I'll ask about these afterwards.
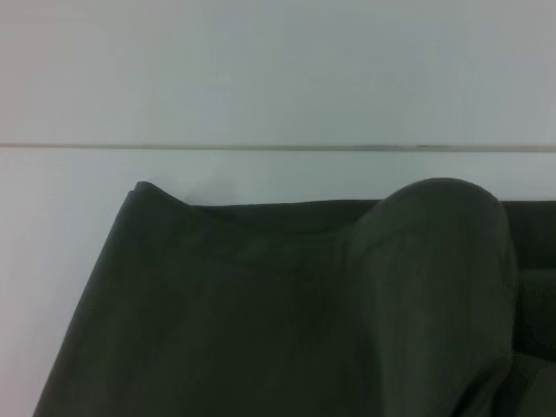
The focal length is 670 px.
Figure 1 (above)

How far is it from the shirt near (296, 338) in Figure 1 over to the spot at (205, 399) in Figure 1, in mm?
approximately 46 mm
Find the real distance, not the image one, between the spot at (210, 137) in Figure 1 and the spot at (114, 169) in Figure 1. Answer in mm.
approximately 66 mm
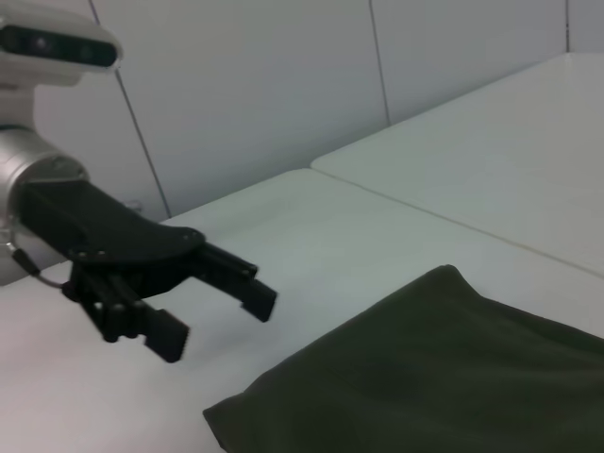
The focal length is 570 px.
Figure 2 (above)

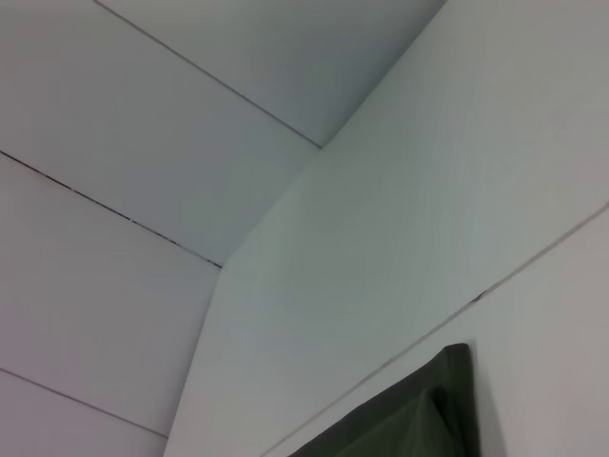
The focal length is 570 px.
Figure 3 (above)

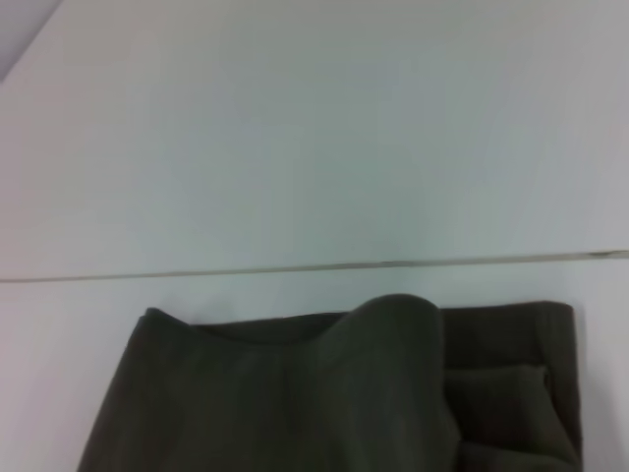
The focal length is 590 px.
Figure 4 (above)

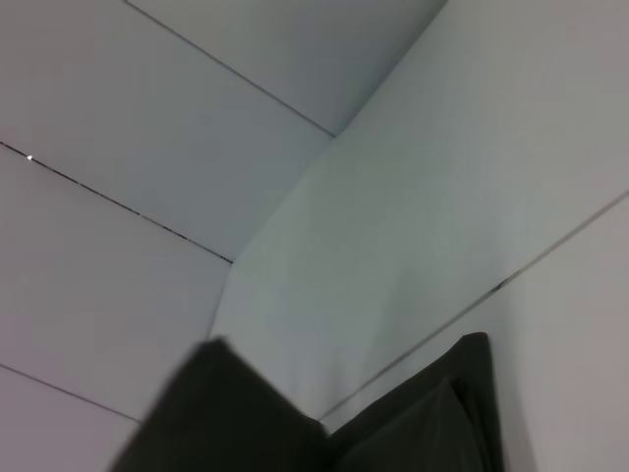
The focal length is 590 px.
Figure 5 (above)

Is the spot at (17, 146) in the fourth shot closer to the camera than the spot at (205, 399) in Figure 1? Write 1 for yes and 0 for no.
0
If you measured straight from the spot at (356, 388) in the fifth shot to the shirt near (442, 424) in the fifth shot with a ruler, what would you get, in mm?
approximately 159 mm
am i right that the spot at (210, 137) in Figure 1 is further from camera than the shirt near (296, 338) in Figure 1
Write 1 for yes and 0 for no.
1
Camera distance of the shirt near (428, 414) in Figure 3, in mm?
approximately 405 mm
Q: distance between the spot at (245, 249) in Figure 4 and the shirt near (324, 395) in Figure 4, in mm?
approximately 142 mm
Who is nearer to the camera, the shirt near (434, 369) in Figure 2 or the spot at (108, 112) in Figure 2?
the shirt near (434, 369) in Figure 2
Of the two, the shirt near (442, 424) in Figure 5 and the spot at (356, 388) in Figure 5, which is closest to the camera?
the shirt near (442, 424) in Figure 5
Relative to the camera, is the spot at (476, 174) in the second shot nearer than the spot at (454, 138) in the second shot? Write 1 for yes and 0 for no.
1
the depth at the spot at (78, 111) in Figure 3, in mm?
approximately 1032 mm
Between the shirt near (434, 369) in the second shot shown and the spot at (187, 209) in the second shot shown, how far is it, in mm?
approximately 524 mm
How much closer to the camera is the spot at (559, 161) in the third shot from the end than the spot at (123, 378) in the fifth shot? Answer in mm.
586 mm
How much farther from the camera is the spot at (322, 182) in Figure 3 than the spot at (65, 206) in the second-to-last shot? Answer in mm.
418 mm
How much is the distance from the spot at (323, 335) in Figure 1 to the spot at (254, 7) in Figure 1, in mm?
approximately 259 mm
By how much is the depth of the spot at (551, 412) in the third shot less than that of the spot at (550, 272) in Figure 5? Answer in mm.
65 mm
